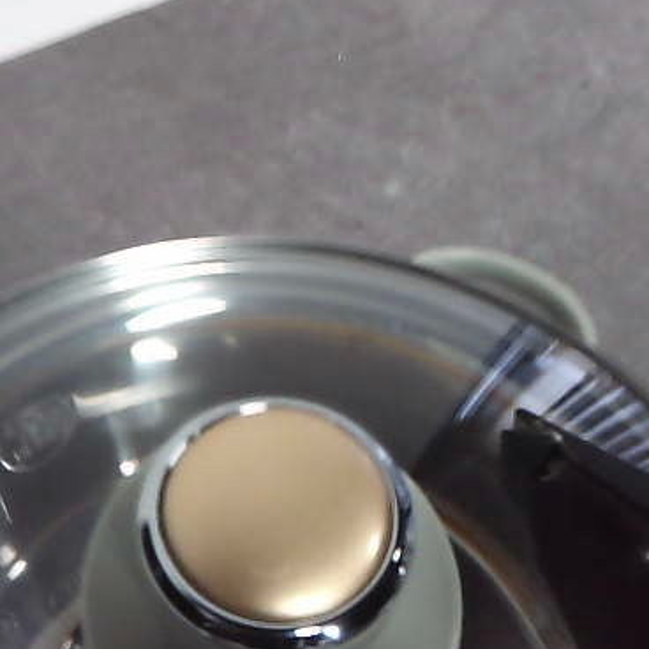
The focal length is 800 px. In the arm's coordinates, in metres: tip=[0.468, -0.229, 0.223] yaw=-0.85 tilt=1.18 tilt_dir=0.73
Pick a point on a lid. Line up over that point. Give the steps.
Lid: pixel (78, 372)
Going straight down, the gripper lands at: (240, 491)
Gap right in the picture ≈ -0.048 m
Gap up in the picture ≈ 0.071 m
Picture right, in the arm's axes = (cos(yaw), sin(yaw)) = (cos(-0.85), sin(-0.85)) = (0.660, -0.751)
Picture up, in the arm's axes = (-sin(yaw), cos(yaw)) = (0.751, 0.660)
Move = gap right × picture right + gap up × picture up = -0.048 × (0.660, -0.751) + 0.071 × (0.751, 0.660) = (0.022, 0.083) m
Goal = tip + move = (0.468, -0.229) + (0.022, 0.083) = (0.490, -0.146) m
Length of the move = √(0.022² + 0.083²) = 0.086 m
Lined up already (within 0.02 m)? 0.086 ≥ 0.02, so no
